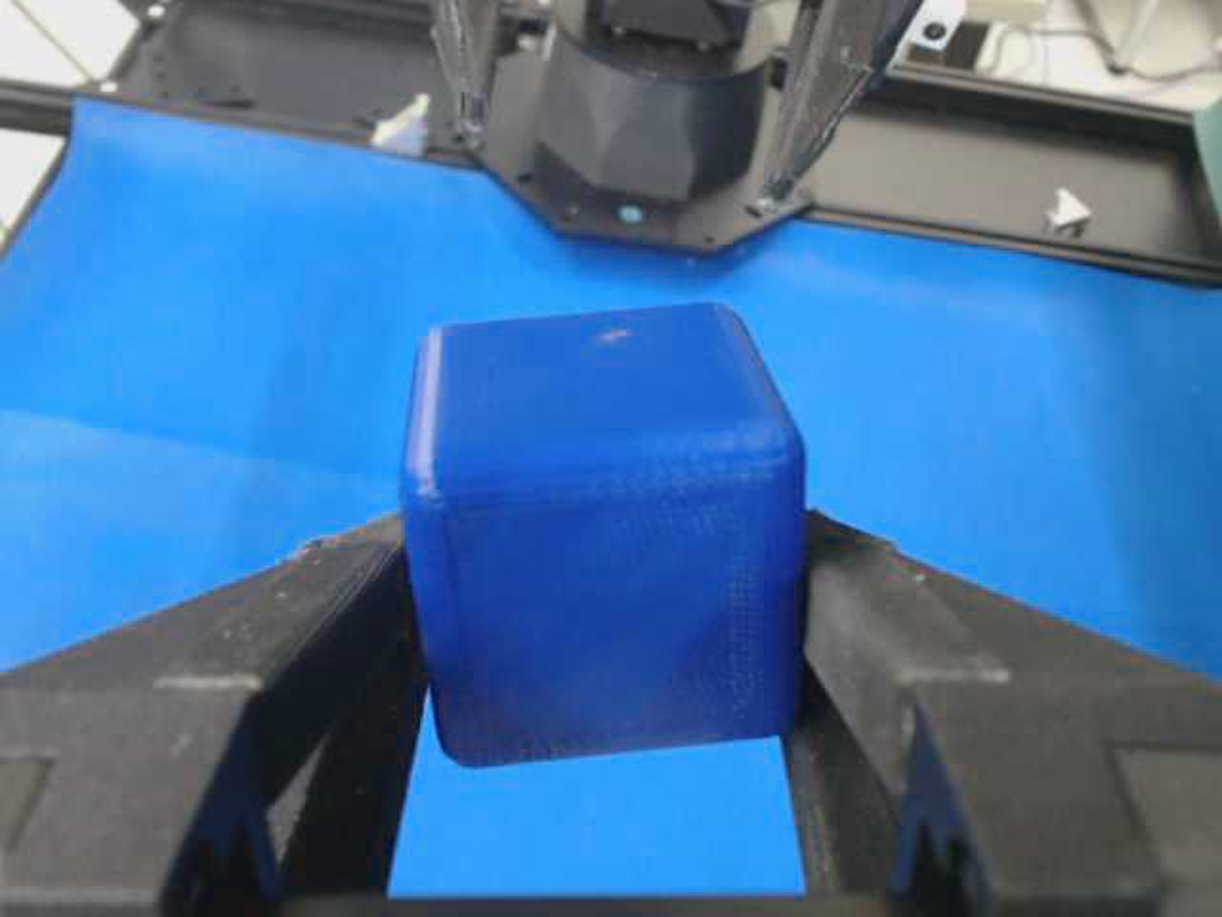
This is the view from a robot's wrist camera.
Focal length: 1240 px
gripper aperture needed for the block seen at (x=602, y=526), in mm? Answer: 38
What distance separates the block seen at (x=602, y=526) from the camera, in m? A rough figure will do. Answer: 0.11
